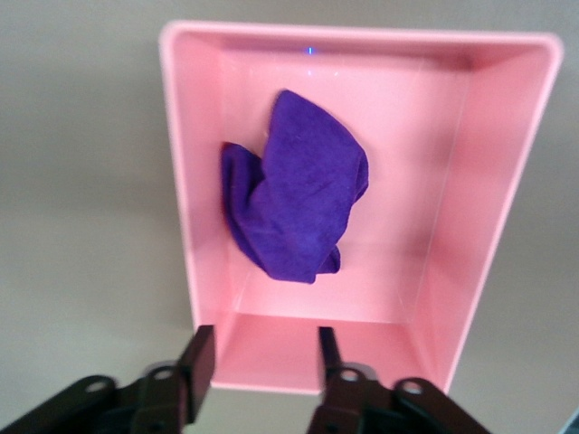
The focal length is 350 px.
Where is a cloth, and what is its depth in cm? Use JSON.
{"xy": [298, 199], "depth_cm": 29.9}
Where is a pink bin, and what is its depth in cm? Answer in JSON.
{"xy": [506, 182], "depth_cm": 25.4}
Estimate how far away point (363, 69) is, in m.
0.31
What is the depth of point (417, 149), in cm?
33.5
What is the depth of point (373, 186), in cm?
35.4
